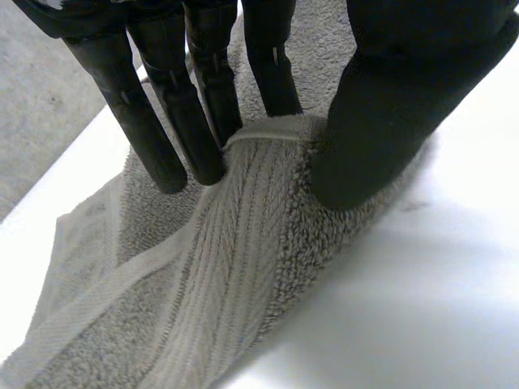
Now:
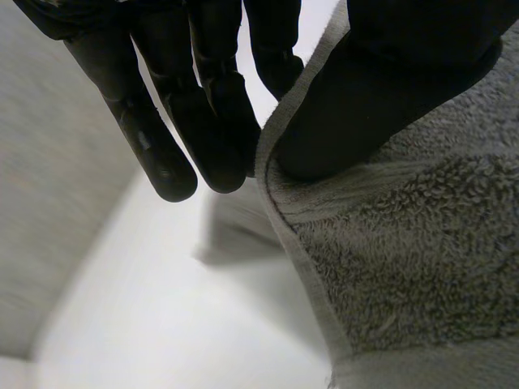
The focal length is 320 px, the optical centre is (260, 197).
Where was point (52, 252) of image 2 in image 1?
out of view
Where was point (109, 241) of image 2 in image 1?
out of view
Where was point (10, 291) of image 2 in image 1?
out of view
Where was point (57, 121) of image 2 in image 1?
out of view
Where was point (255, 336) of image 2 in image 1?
out of view
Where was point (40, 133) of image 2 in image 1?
out of view
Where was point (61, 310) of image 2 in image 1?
out of view
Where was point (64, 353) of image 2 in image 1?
out of view
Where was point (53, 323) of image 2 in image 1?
out of view
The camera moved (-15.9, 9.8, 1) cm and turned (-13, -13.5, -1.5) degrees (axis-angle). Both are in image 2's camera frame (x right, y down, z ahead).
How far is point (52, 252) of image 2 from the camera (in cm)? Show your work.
Match in image 1: out of view, so can't triangulate
Depth ≈ 53.9 cm
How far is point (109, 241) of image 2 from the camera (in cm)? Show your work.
Match in image 1: out of view, so can't triangulate
Depth ≈ 52.0 cm
